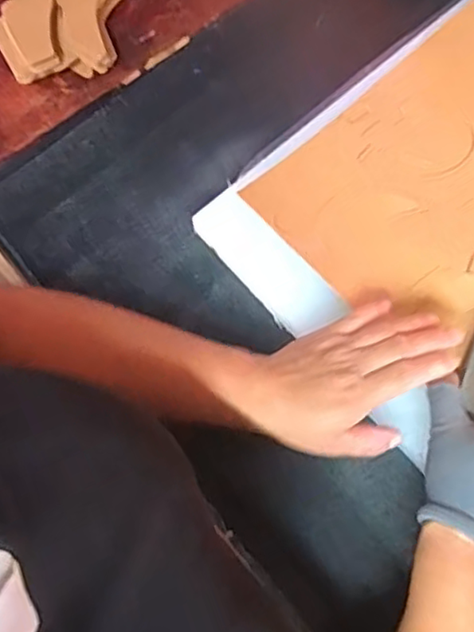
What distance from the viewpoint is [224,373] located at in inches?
16.93

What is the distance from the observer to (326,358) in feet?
1.44

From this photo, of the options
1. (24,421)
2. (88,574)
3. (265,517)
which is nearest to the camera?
(88,574)

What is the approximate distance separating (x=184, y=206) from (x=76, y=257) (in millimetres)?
101

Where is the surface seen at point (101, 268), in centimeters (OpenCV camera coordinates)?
(-11.2, -4.1, 53.6)

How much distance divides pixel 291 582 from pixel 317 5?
51.4cm

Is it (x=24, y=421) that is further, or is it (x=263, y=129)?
(x=263, y=129)

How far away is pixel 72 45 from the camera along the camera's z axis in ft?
1.85

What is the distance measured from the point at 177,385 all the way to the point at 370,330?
0.457 ft

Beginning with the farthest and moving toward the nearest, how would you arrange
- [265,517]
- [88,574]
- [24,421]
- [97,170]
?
1. [97,170]
2. [265,517]
3. [24,421]
4. [88,574]

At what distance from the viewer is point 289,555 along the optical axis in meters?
0.49

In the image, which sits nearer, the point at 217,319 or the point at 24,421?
the point at 24,421

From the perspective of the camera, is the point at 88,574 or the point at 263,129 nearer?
the point at 88,574

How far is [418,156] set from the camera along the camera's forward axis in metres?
0.52

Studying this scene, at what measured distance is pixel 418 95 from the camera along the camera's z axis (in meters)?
0.53

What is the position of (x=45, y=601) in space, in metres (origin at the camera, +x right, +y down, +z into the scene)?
(-0.064, 0.096, 0.225)

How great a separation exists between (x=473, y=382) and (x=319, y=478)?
14.2cm

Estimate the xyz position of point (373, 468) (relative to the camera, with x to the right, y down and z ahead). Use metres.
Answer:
(0.107, 0.116, 0.497)

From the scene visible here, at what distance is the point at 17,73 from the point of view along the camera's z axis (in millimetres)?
574

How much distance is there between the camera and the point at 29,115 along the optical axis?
1.906 ft

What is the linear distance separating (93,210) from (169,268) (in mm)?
86

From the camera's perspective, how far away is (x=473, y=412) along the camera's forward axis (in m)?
0.44

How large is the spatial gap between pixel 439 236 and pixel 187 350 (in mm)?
224
